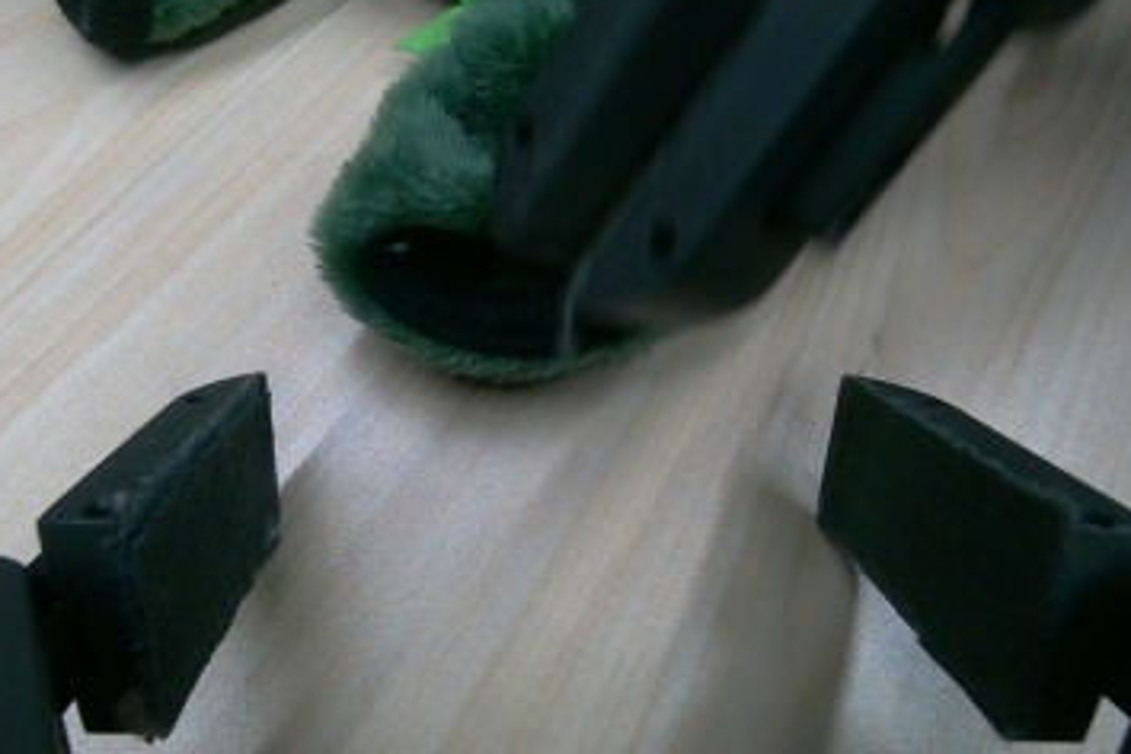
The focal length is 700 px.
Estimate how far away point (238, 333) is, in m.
0.118
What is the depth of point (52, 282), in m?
0.122
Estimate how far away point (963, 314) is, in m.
0.120
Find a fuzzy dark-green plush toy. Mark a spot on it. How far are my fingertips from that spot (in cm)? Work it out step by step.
Where the fingertips would meet: pixel (548, 417), depth: about 11.4 cm
Fuzzy dark-green plush toy: pixel (420, 279), depth: about 9.9 cm
Ahead = object depth - fingertip depth = 9.9 - 11.4 = -1.5 cm
Right of the fingertips: about -1.9 cm
Down from the fingertips: about -2.1 cm
Distance = sqrt(ahead^2 + right^2 + down^2) = sqrt((-1.5)^2 + (-1.9)^2 + (-2.1)^2) = 3.2 cm
